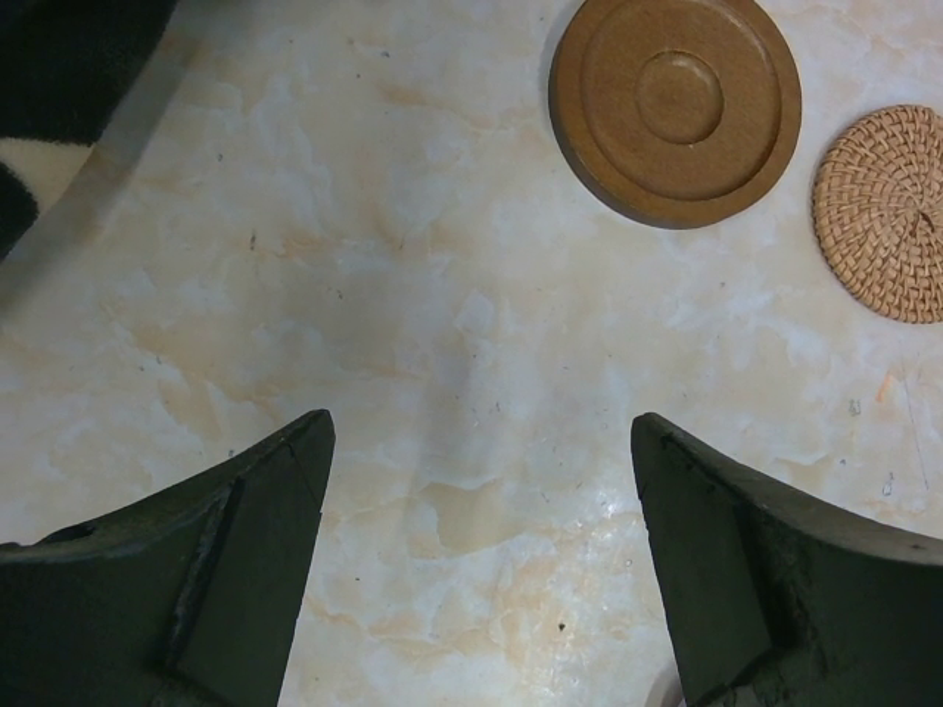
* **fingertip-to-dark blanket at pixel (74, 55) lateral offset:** 5in to the left
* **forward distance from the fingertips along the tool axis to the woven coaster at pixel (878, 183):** 6in
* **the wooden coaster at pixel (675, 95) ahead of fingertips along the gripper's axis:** 6in
